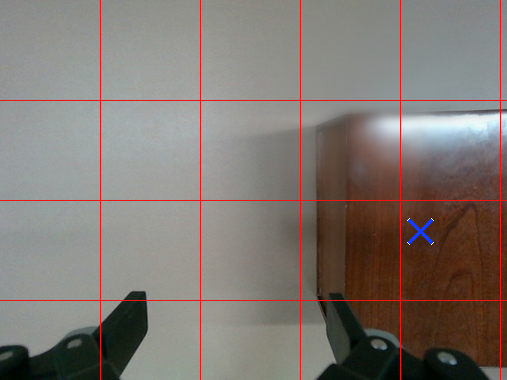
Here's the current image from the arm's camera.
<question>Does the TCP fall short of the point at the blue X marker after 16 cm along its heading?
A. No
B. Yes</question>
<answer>B.</answer>
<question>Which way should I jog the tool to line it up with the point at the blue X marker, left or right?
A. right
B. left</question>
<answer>A.</answer>
